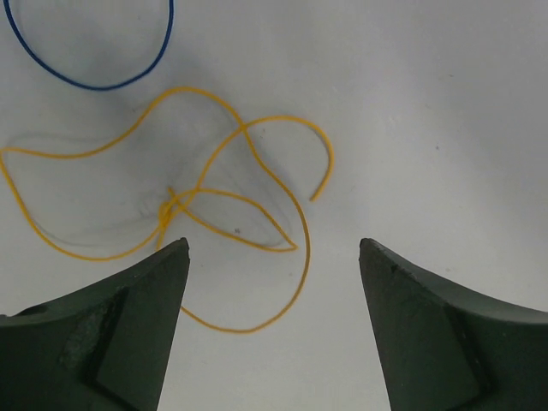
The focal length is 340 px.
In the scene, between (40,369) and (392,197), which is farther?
(392,197)

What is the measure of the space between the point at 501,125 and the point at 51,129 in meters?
0.246

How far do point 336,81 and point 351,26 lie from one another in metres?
0.026

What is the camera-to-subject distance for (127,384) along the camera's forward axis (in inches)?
3.63

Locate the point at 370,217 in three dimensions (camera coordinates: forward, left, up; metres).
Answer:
(0.206, -0.057, -0.006)

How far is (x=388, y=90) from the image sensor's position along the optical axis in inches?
6.98

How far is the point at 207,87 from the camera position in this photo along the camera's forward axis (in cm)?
17.0

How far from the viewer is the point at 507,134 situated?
0.630ft

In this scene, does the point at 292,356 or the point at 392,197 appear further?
the point at 292,356

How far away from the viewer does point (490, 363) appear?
0.062 meters

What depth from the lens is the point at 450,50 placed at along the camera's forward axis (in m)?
0.172

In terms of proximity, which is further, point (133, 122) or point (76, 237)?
point (76, 237)

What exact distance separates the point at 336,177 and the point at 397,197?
0.134 ft

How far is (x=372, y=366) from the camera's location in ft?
0.848

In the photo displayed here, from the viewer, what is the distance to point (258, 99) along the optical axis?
17.4 cm

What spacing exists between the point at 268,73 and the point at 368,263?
0.105 metres

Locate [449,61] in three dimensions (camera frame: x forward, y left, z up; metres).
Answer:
(0.174, -0.090, 0.077)
